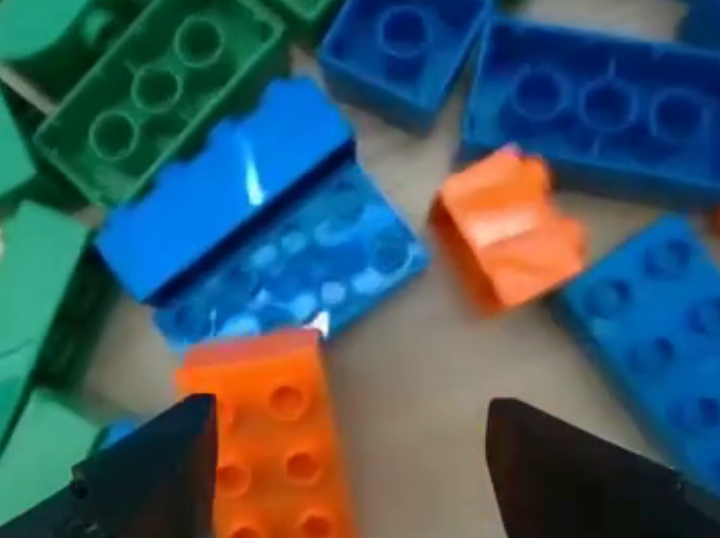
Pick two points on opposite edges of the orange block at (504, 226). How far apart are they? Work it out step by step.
Actual span ≈ 3.2 cm
Edges: (471, 167), (542, 293)
Apparent span = √((542 - 471)² + (293 - 167)²) = 145 px
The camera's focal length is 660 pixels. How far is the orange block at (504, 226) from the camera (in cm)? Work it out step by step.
Depth = focal length × actual span / apparent span = 660 × 3.2 / 145 = 14.6 cm
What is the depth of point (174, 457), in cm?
8.2
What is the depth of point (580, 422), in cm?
16.8
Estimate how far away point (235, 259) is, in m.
0.160
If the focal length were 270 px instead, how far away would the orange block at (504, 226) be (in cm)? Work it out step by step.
Depth = focal length × actual span / apparent span = 270 × 3.2 / 145 = 6.0 cm
